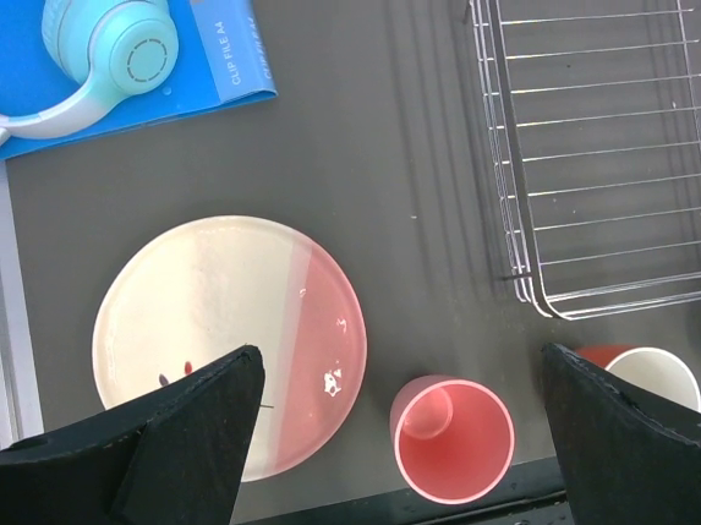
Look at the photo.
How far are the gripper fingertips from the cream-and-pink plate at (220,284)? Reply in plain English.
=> The gap between the jaw tips and the cream-and-pink plate is about 10.7 inches.
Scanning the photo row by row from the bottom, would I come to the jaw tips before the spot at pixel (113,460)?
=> No.
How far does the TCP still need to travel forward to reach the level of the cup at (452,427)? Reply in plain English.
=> The forward distance from the fingertips along the tool axis to the cup at (452,427) is 3.5 inches.
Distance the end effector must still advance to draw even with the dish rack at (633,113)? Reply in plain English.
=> The forward offset of the dish rack from the gripper's fingertips along the tool axis is 13.2 inches.
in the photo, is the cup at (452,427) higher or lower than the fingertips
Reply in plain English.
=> In the photo, the cup at (452,427) appears lower than the fingertips.
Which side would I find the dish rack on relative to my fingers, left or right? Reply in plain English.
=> To line up with the dish rack, the gripper must shift right.
